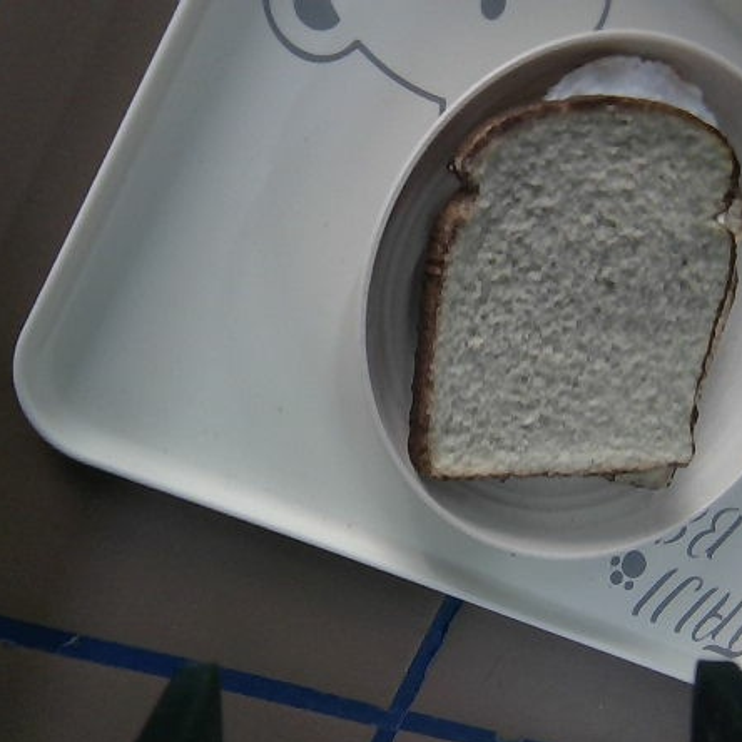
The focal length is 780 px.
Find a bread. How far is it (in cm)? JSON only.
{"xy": [582, 251], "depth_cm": 23.9}
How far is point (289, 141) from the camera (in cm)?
22.9
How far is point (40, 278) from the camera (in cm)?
22.2
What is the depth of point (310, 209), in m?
0.237
